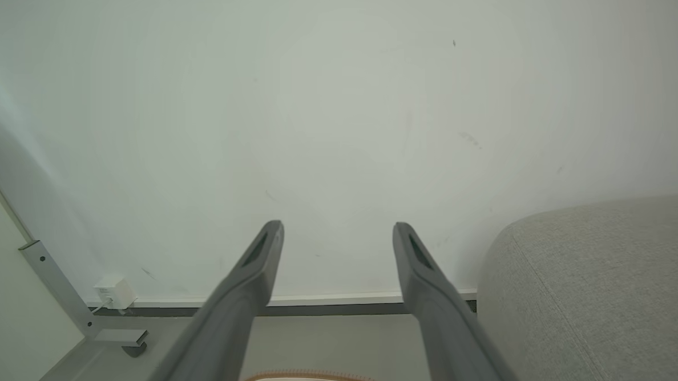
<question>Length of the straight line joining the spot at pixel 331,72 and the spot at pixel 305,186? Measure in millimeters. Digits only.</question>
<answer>235</answer>
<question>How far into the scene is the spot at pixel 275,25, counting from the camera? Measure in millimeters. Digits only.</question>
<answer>508</answer>
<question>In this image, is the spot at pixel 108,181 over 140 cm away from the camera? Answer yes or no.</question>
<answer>No</answer>
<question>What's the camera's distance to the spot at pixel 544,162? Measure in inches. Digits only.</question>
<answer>20</answer>
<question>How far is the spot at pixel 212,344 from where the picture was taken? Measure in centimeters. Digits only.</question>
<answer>6</answer>
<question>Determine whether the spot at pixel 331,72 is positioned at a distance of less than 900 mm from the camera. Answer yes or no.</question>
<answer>Yes</answer>
